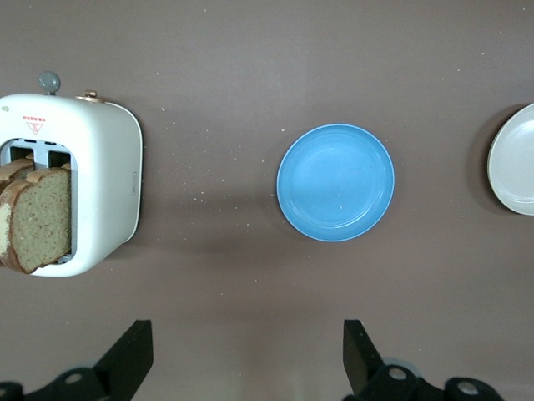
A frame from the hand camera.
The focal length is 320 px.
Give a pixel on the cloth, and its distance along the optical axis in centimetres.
Not visible

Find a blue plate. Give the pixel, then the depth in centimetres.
[335, 194], 56 centimeters

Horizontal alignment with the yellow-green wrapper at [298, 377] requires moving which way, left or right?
Not in frame

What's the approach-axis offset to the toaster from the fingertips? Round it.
24 centimeters

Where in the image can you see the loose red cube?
Loose red cube not visible

